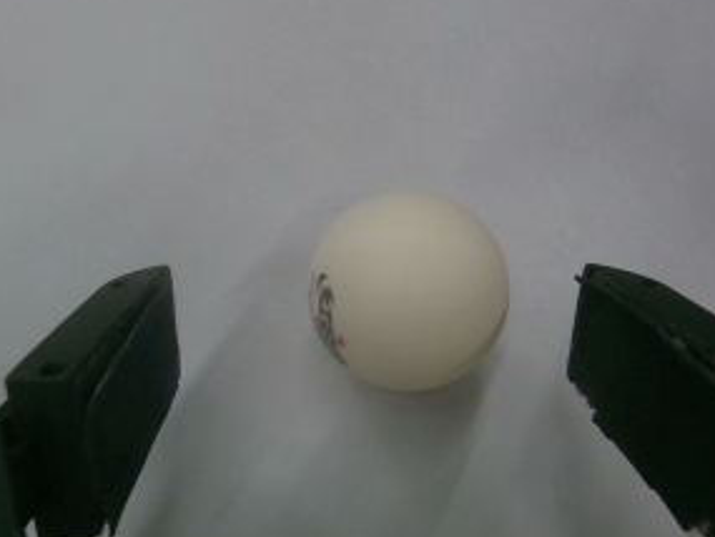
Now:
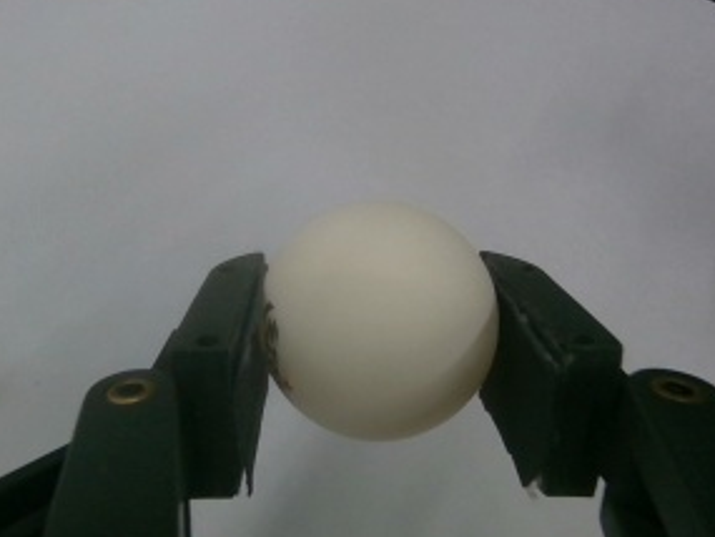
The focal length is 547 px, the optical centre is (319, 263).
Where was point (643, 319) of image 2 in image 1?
hidden
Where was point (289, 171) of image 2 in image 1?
[141, 176]
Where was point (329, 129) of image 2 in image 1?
[208, 114]
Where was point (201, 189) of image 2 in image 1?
[3, 209]
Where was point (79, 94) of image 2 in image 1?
out of view
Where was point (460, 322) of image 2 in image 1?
moved
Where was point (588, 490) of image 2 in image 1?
on the gripper
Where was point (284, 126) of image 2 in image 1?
[143, 115]
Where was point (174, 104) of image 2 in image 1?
out of view
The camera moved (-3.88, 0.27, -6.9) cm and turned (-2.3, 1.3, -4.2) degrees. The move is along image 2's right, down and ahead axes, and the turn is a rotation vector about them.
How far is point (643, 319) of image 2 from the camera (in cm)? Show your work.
Same point in image 1: hidden, so can't triangulate
Estimated depth: about 20.5 cm
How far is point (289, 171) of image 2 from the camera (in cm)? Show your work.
Same point in image 1: (141, 176)
Lens distortion: small
Corrected for the turn = (141, 176) rotated by (2.3, -1.3, 4.2) degrees = (134, 139)
Disparity in x = 134 - 289 = -155 px
Pixels from centre = 134 - 319 = -185 px
Depth = (focal length * move right - pixels from centre * move ahead) / disparity = (547 * (-3.88) - (-185) * (-6.9)) / (-155) = (-2122.36 - 1276.5) / (-155) = -3398.86 / (-155) = 21.9 cm
